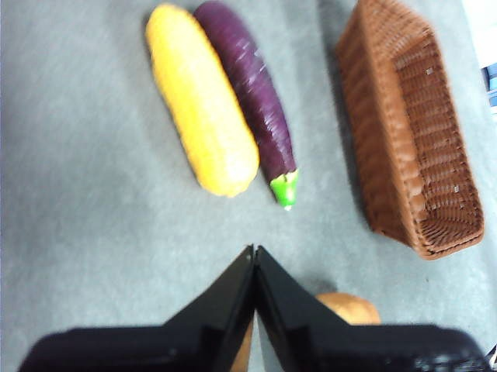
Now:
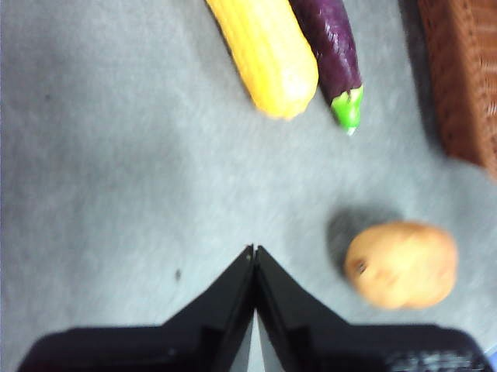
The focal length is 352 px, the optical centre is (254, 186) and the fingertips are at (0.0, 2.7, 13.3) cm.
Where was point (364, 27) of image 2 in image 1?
[299, 118]
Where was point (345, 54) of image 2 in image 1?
[283, 143]
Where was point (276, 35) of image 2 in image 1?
[221, 126]
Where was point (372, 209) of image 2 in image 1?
[307, 280]
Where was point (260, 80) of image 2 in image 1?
[205, 163]
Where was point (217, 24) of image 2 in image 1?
[169, 112]
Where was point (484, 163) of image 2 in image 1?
[407, 240]
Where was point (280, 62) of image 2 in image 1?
[224, 150]
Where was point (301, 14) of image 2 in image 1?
[245, 107]
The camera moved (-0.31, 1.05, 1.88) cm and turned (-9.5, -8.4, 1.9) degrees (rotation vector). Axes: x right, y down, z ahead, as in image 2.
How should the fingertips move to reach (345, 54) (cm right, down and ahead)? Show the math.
In image 1: (283, 143)
Lens distortion: small
With the camera's turn undone = (283, 143) rotated by (9.5, 8.4, -1.9) degrees = (336, 78)
Shift in y = 78 − 54 = 24 px
Pixels from centre = 78 − 186 = -108 px
Depth = (focal length × move down − pixels from centre × move ahead) / shift = (352 × 1.05 − (-108) × 1.88) / 24 = (369.6 − (-203.04)) / 24 = 572.64 / 24 = 23.9 cm
Right of the camera = (x − centre x) × depth / focal length = (345 − 254) × 23.9 / 352 = 6.2 cm
Down from the camera = (y − centre y) × depth / focal length = (54 − 186) × 23.9 / 352 = -9.0 cm
Offset = (right, down, depth) − fingertips = (6.2, -9.0, 23.9) − (0.0, 2.7, 13.3) = (6.2, -11.7, 10.6) cm
Between the fingers? no
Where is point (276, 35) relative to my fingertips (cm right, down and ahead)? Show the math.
In image 1: (221, 126)
Lens distortion: small
With the camera's turn undone = (221, 126) rotated by (9.5, 8.4, -1.9) degrees = (269, 64)
Shift in y = 64 − 35 = 29 px
Pixels from centre = 64 − 186 = -122 px
Depth = (focal length × move down − pixels from centre × move ahead) / shift = (352 × 1.05 − (-122) × 1.88) / 29 = (369.6 − (-229.36)) / 29 = 598.96 / 29 = 20.7 cm
Right of the camera = (x − centre x) × depth / focal length = (276 − 254) × 20.7 / 352 = 1.3 cm
Down from the camera = (y − centre y) × depth / focal length = (35 − 186) × 20.7 / 352 = -8.9 cm
Offset = (right, down, depth) − fingertips = (1.3, -8.9, 20.7) − (0.0, 2.7, 13.3) = (1.3, -11.6, 7.4) cm
Between the fingers? no
